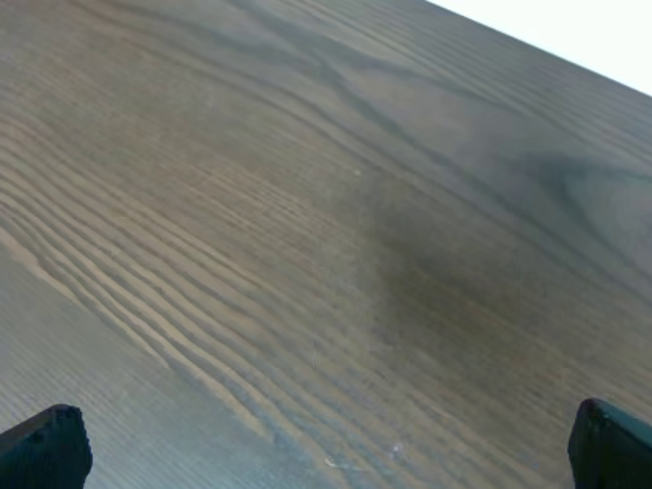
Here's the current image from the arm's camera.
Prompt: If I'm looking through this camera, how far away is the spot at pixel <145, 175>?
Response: 37.4 centimeters

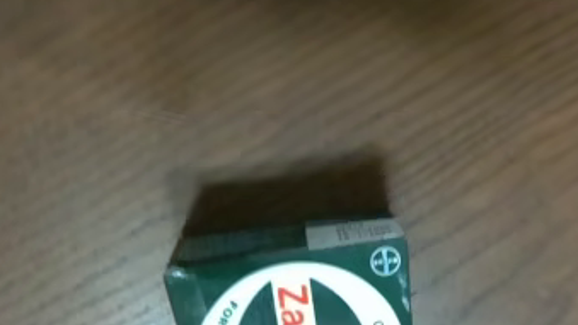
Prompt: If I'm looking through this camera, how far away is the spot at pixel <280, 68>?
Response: 15.5 centimeters

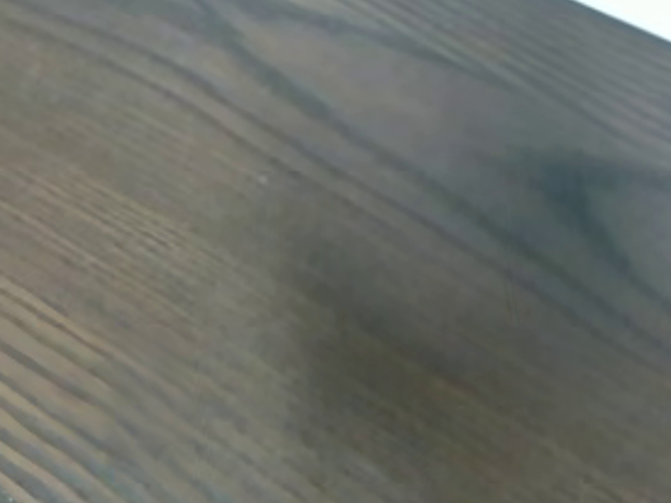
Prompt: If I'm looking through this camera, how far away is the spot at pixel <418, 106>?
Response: 39.4 centimeters

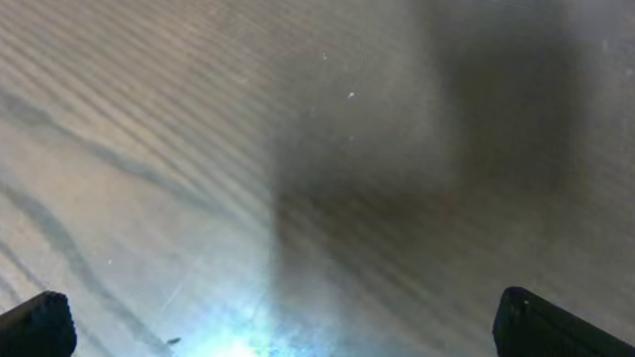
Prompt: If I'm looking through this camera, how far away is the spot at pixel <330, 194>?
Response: 20.8 centimeters

